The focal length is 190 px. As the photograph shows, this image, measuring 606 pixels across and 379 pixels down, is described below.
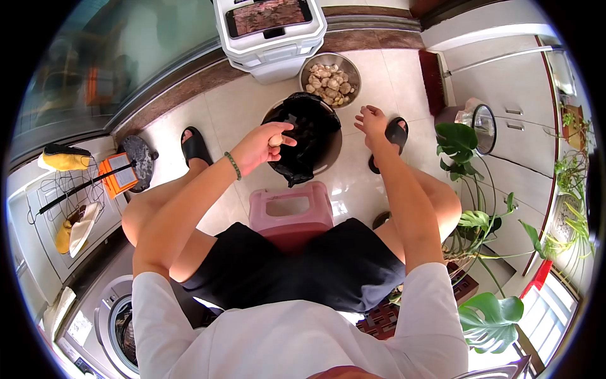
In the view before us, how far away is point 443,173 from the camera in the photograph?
0.888 m

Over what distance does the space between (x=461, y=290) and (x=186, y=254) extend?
1053 millimetres

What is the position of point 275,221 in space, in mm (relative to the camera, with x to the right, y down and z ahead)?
(-95, 78, 617)

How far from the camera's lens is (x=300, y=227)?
0.575 m

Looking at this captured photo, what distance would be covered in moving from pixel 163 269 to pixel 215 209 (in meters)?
0.574

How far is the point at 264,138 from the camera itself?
0.326 metres

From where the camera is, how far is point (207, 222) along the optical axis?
2.688 ft

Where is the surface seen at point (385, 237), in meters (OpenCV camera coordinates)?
(0.187, 0.093, 0.417)

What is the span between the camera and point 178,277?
334 millimetres

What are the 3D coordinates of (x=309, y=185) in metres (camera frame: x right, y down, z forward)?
(0.019, -0.047, 0.806)

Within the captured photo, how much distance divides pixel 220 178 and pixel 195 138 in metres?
0.510

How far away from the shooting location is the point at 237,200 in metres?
0.826

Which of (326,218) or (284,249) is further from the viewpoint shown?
(326,218)

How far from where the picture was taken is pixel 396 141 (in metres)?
0.721

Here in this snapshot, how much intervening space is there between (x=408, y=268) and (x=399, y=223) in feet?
0.307

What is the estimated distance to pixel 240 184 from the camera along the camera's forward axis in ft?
2.639

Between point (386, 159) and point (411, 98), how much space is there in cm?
60.9

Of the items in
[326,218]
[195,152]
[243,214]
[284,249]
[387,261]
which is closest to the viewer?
[387,261]

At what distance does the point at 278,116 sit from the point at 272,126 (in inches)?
5.78

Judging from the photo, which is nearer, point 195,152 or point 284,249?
point 284,249

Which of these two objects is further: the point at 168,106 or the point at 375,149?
the point at 168,106

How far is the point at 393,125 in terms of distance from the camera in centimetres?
72.9

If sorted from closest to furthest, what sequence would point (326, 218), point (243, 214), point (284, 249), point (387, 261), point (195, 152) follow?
point (387, 261) < point (284, 249) < point (326, 218) < point (195, 152) < point (243, 214)
